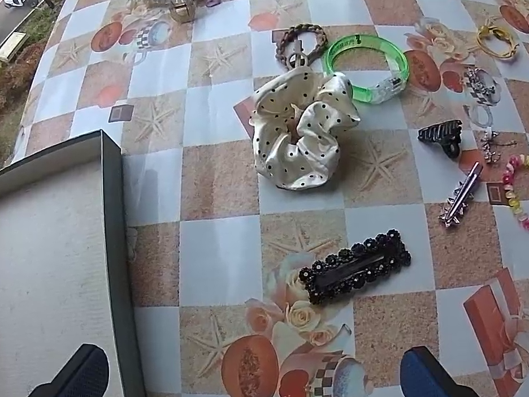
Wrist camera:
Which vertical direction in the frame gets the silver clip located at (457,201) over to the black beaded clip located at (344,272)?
down
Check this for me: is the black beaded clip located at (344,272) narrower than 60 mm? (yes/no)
yes
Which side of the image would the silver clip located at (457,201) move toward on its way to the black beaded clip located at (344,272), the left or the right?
left
